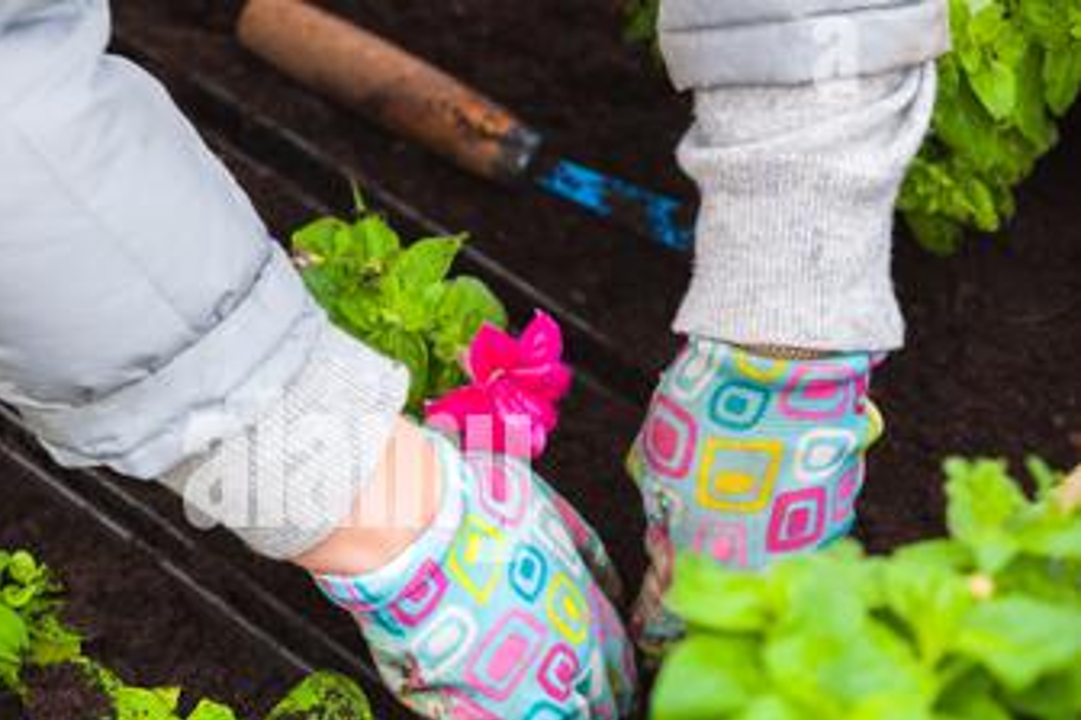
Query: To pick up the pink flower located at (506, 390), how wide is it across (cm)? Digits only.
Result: 5.9
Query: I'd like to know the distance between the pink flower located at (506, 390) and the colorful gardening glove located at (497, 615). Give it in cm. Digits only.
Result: 10.0
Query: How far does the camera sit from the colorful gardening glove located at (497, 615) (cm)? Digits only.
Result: 112.4
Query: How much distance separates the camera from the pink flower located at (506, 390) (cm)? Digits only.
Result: 117.2
